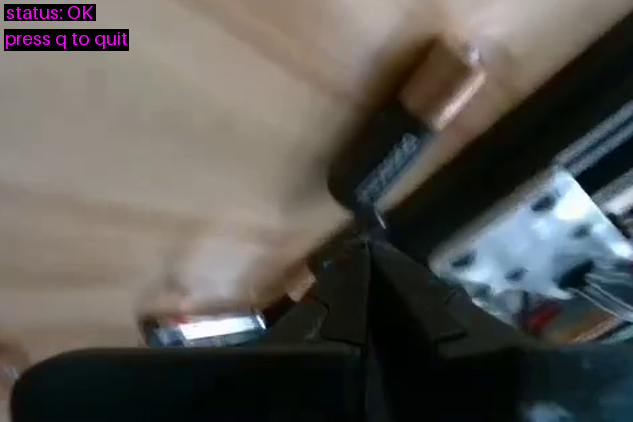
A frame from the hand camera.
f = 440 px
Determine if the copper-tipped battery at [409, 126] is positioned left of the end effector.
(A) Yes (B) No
B
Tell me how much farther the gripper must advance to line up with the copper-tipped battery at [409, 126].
0.018m
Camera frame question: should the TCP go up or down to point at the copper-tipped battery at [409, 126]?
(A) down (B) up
B
